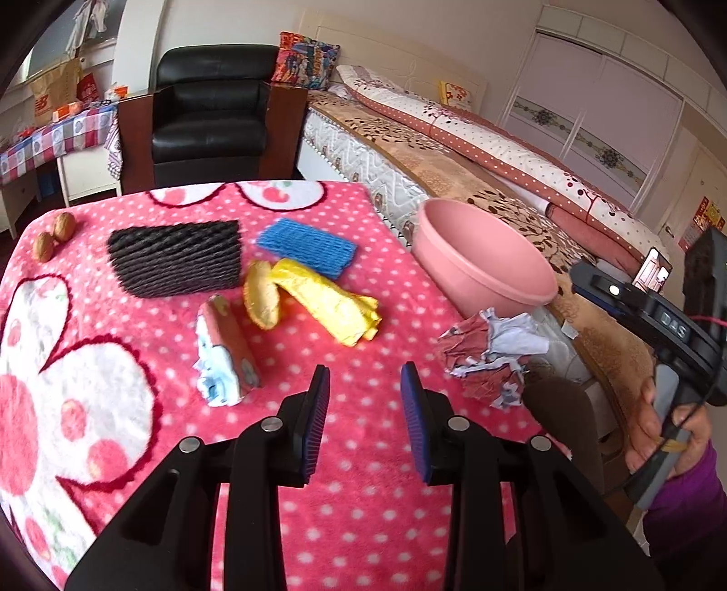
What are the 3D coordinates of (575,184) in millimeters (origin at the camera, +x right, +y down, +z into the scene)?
(518, -282, 498)

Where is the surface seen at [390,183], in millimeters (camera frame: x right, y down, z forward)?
(70, -322, 729)

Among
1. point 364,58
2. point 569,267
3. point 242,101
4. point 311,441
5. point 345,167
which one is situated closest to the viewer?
point 311,441

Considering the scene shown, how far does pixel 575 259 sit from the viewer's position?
0.466 m

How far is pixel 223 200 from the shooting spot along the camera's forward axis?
11.52 inches

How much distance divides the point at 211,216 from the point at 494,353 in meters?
0.313

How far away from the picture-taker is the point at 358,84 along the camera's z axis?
1.150 m

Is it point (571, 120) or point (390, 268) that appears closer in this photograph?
point (390, 268)

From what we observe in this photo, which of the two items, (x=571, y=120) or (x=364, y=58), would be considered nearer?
(x=364, y=58)

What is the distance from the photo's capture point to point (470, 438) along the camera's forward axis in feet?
0.223

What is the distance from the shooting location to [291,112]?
106.7cm

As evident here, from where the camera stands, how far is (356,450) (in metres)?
0.156

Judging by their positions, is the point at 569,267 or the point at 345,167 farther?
the point at 345,167

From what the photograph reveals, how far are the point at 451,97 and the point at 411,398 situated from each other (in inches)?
97.13

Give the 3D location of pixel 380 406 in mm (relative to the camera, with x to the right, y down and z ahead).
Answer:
(11, 73, 183)

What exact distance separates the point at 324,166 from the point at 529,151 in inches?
31.29

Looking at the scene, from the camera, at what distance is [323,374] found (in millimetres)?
108

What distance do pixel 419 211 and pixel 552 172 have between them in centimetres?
50.7

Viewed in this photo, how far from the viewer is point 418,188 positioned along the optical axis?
645 mm

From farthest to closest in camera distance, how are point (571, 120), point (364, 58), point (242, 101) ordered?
point (571, 120), point (364, 58), point (242, 101)

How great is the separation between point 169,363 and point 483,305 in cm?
30.4

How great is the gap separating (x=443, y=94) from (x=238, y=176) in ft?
5.728

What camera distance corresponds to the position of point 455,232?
446 millimetres
